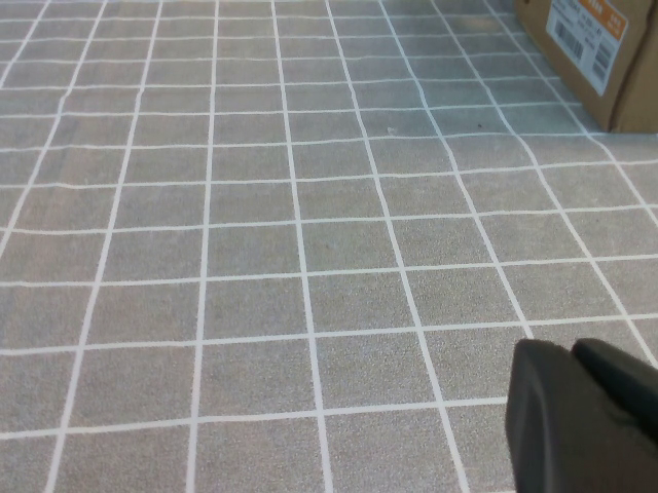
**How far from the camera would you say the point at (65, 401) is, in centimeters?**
24.4 cm

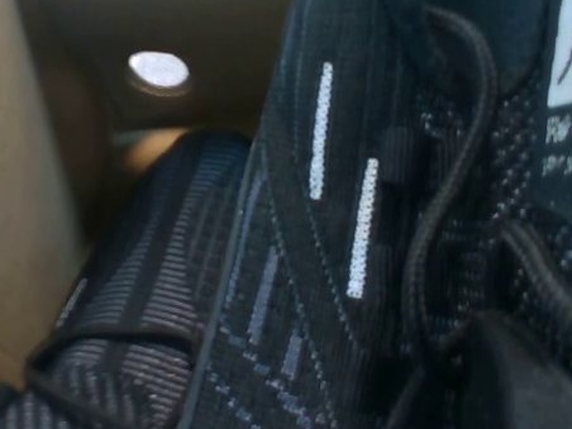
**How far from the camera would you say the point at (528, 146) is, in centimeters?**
12.2 cm

